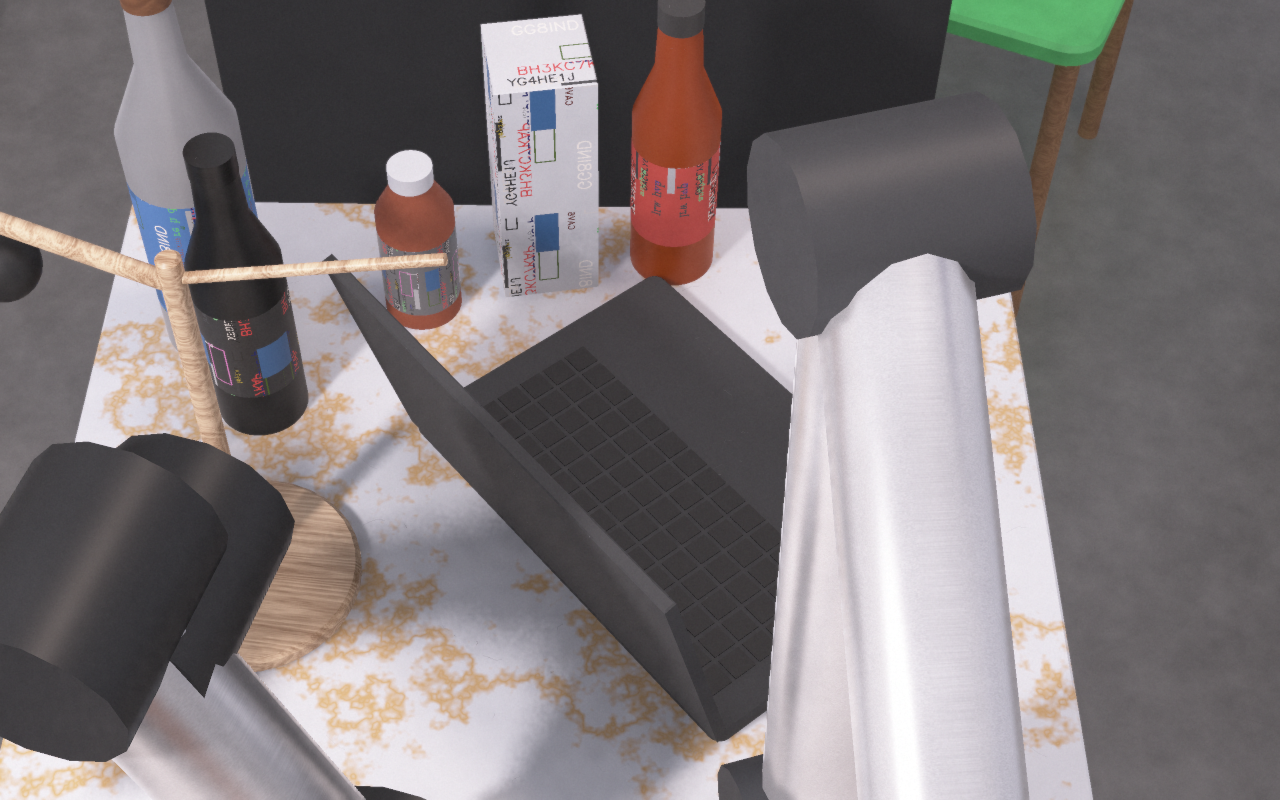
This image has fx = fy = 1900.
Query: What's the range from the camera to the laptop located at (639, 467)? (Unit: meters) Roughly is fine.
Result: 1.2
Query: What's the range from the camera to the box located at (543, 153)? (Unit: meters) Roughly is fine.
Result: 1.2
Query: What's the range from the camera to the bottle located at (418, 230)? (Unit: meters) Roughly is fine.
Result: 1.3
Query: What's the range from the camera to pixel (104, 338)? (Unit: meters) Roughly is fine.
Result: 1.3
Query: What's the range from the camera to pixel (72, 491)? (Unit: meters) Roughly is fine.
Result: 0.8
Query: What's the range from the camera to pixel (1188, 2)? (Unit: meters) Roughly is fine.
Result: 2.9
